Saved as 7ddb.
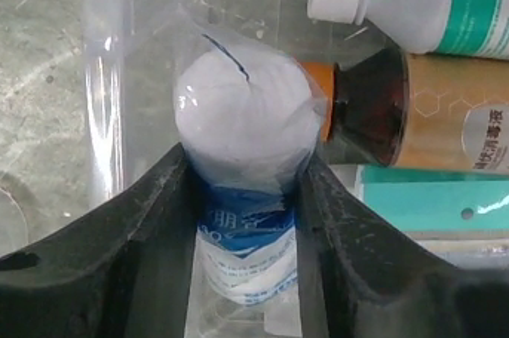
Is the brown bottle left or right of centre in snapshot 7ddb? right
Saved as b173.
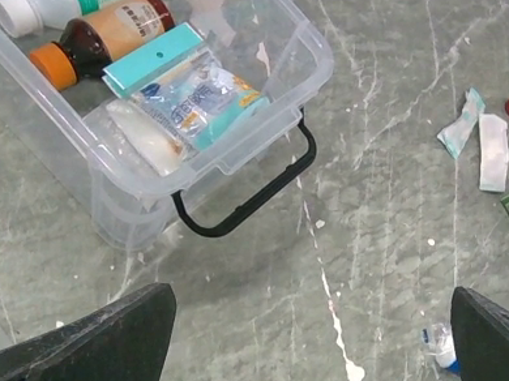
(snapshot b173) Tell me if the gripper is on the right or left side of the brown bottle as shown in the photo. right
